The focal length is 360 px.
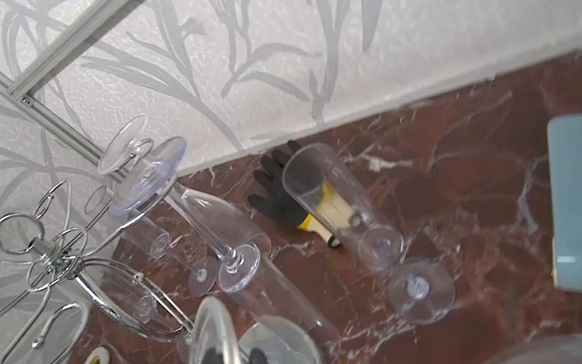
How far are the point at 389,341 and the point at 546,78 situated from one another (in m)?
0.364

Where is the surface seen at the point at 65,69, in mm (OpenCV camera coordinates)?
(-487, -228, 689)

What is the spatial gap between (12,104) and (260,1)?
661 millimetres

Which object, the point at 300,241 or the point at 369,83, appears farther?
the point at 369,83

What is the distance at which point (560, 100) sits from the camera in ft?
1.584

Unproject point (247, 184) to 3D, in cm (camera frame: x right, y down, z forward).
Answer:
(-9.3, 0.5, 71.7)

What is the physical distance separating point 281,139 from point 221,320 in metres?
0.670

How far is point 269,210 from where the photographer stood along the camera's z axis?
594mm

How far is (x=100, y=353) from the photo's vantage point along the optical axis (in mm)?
672

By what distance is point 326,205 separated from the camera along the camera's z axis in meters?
0.294

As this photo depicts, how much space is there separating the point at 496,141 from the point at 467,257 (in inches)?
5.92

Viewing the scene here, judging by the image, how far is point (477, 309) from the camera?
1.350 feet

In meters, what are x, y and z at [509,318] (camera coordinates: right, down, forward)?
(0.203, 0.121, 0.394)

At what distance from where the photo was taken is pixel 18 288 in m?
0.718

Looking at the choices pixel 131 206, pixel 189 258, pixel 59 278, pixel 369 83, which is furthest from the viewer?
pixel 189 258

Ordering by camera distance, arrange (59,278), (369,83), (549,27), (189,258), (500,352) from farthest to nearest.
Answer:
1. (189,258)
2. (369,83)
3. (549,27)
4. (500,352)
5. (59,278)

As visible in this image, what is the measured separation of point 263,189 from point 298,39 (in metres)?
0.260

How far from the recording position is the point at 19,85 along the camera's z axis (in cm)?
70.3

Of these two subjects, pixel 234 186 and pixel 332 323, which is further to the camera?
pixel 234 186

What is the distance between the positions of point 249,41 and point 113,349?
0.605 metres

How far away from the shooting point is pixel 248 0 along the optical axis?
0.542 m

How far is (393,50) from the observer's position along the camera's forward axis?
0.587m

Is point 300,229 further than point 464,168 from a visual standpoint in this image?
Yes
